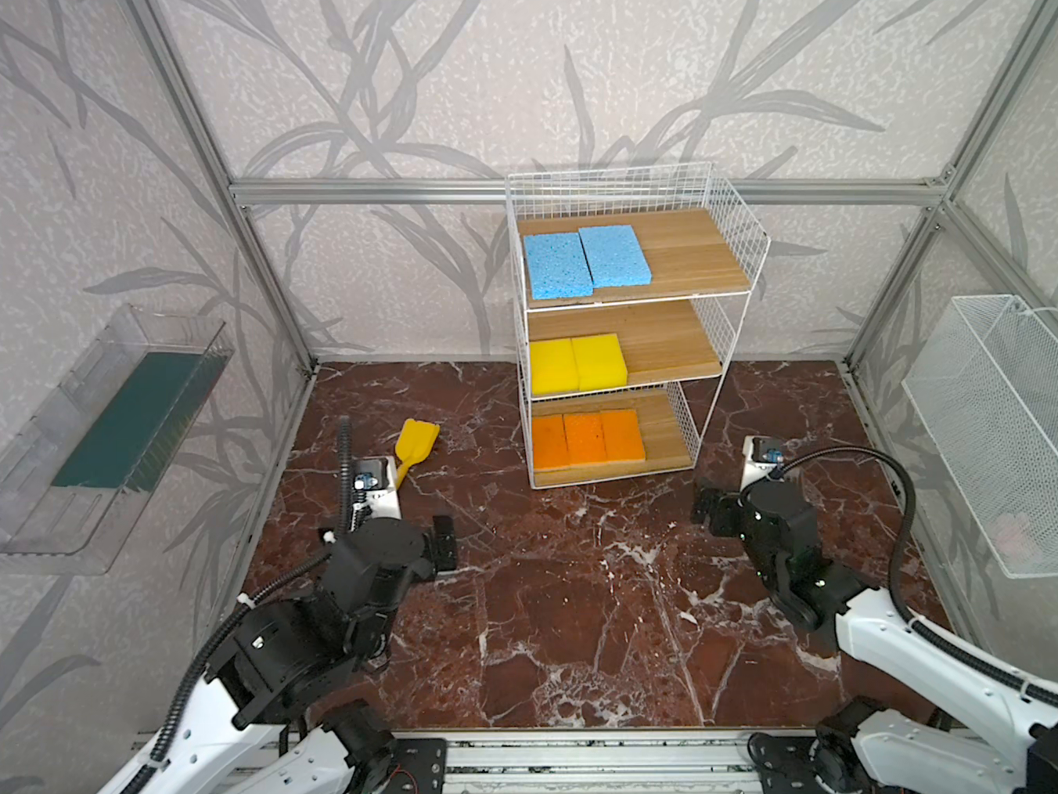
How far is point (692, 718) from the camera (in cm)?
79.8
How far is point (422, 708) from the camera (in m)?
0.807
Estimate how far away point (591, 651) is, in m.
0.858
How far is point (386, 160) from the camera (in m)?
0.942
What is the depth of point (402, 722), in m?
0.796
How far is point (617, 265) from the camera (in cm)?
75.2
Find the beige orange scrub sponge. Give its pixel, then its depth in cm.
(558, 439), 106.8 cm
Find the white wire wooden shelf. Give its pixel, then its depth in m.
(634, 284), 0.744 m
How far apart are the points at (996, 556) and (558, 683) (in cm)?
60.5
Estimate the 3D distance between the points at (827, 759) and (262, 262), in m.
1.151
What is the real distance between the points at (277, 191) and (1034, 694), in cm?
113.9
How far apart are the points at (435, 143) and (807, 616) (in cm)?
85.5
